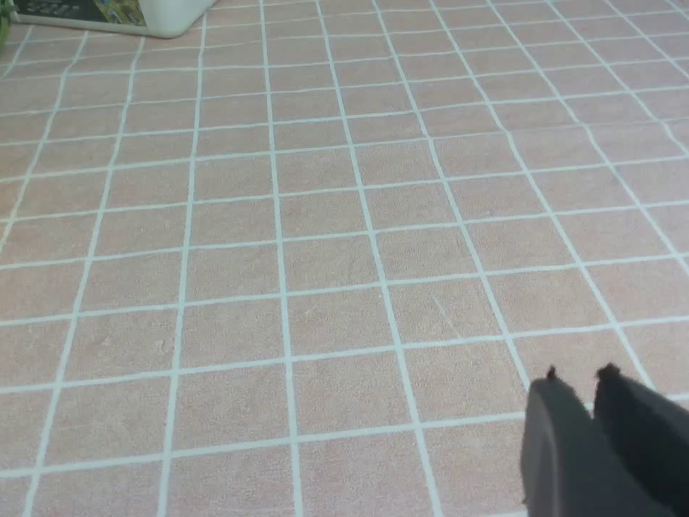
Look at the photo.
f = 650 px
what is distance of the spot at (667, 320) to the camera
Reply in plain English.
The z-distance from the camera to the spot at (667, 320) is 29.3 cm.
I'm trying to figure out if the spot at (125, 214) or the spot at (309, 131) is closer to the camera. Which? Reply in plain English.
Checking the spot at (125, 214) against the spot at (309, 131), the one with less depth is the spot at (125, 214).
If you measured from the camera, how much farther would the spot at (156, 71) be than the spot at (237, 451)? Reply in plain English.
The spot at (156, 71) is farther from the camera than the spot at (237, 451) by 23.0 cm.
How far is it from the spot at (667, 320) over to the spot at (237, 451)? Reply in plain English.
The spot at (667, 320) and the spot at (237, 451) are 19.4 cm apart.
